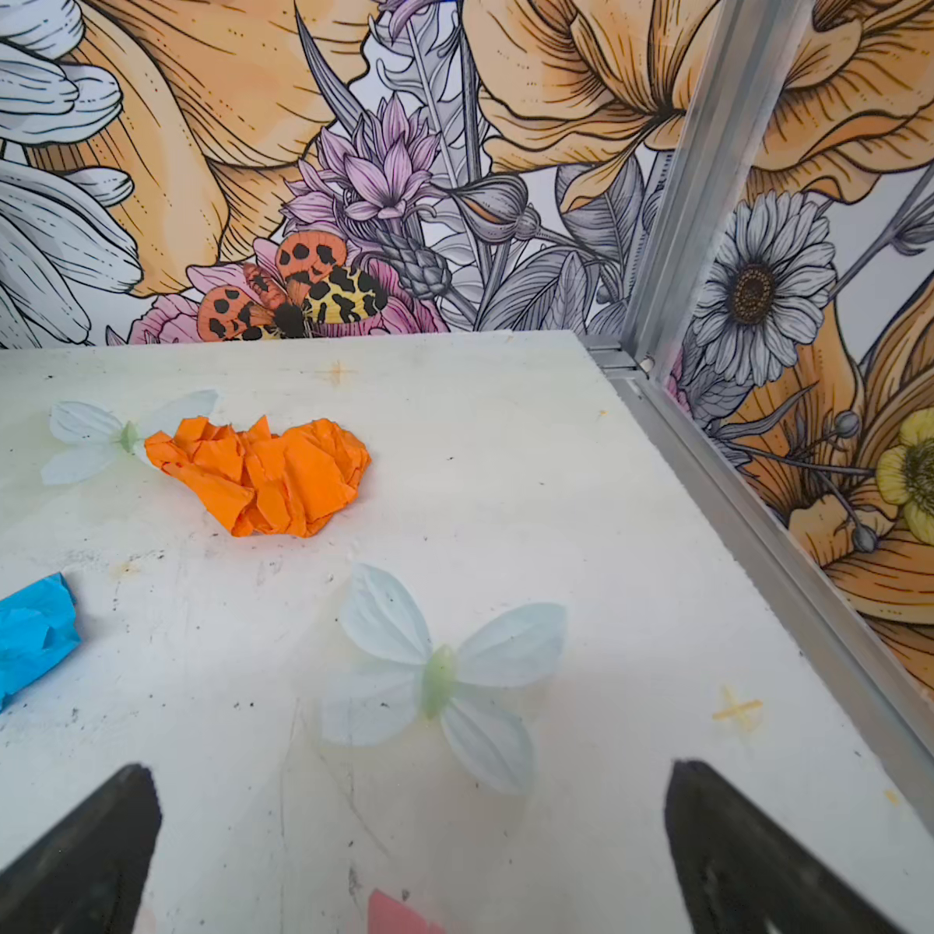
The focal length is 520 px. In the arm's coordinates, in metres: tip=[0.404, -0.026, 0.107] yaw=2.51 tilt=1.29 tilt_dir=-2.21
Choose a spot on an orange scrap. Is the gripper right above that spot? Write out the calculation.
Orange scrap: at (273, 484)
Where the gripper would land: (400, 924)
Gap right in the picture ≈ -0.068 m
Gap up in the picture ≈ 0.169 m
Picture right, in the arm's axes = (cos(yaw), sin(yaw)) = (cos(2.51), sin(2.51)) = (-0.807, 0.590)
Picture up, in the arm's axes = (-sin(yaw), cos(yaw)) = (-0.590, -0.807)
Move = gap right × picture right + gap up × picture up = -0.068 × (-0.807, 0.590) + 0.169 × (-0.590, -0.807) = (-0.045, -0.177) m
Target = tip + move = (0.404, -0.026) + (-0.045, -0.177) = (0.359, -0.203) m
Distance to move = √((-0.045)² + (-0.177)²) = 0.183 m
Lined up (within 0.02 m)? 0.183 ≥ 0.02, so no
